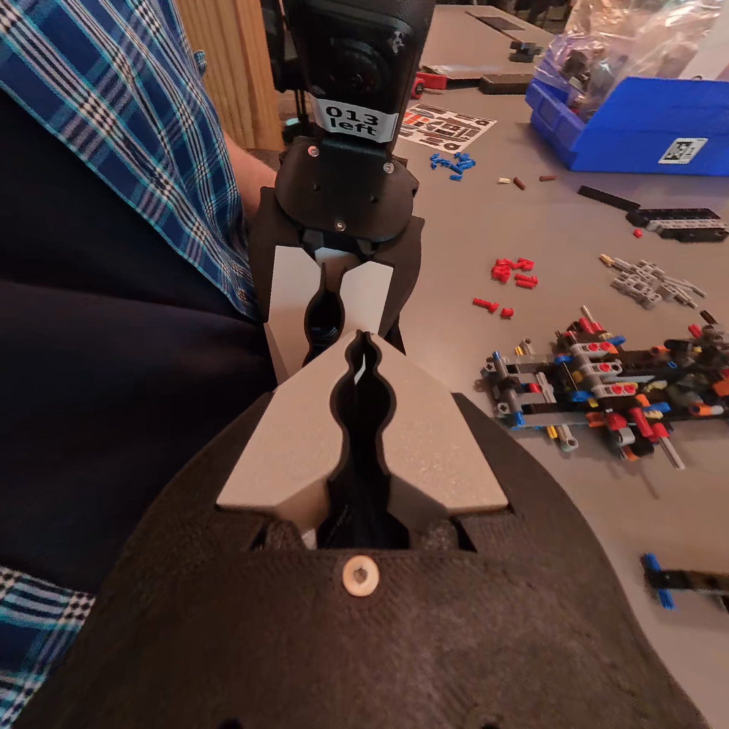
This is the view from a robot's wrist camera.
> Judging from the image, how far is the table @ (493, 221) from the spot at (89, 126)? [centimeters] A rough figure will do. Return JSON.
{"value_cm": 36}
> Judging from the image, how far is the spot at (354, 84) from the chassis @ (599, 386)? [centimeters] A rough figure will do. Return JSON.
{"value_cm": 21}
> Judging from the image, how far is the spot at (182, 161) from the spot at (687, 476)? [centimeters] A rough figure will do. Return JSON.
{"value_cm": 34}
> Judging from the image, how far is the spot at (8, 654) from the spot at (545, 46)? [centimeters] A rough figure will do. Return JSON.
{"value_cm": 144}
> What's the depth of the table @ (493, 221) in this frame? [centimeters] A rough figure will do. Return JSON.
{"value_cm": 36}
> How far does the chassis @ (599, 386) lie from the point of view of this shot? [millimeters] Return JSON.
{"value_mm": 192}
